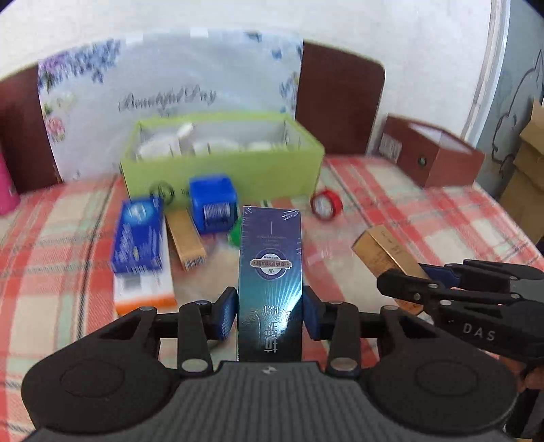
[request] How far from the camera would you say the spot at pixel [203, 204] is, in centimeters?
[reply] It's about 28.5 cm away.
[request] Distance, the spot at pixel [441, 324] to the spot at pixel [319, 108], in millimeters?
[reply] Around 467 mm, point to point.
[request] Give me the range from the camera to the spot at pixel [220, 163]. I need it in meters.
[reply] About 0.313 m from the camera.
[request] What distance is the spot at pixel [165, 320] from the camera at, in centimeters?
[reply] Approximately 9.0 cm.
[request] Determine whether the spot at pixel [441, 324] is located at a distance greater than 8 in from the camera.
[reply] Nope.
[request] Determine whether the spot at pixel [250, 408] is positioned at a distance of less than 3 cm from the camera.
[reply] Nope.
